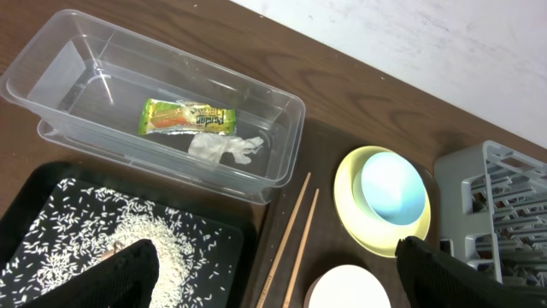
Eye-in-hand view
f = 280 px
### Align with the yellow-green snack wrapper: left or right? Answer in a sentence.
To bring the tool in line with the yellow-green snack wrapper, nudge it left.

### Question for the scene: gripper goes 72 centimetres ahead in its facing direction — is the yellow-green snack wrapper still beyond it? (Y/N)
N.

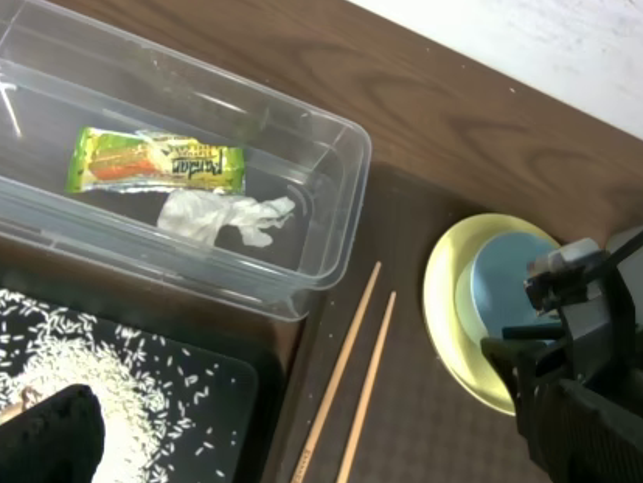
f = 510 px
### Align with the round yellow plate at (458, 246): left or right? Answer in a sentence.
To bring the tool in line with the round yellow plate, nudge it right.

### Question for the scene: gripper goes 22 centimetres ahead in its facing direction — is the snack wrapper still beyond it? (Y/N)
Y.

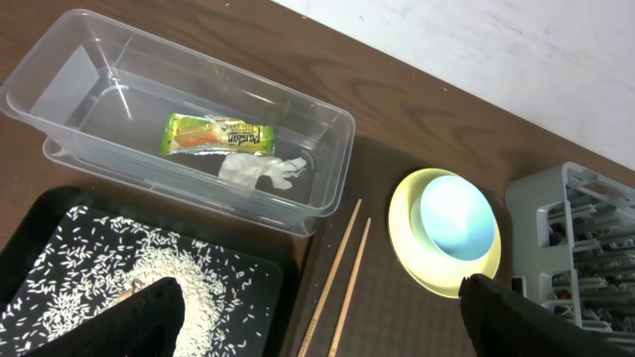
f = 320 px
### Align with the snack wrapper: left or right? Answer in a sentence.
To bring the tool in line with the snack wrapper, nudge it left.

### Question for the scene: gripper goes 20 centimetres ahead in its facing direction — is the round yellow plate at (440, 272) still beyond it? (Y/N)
Y.

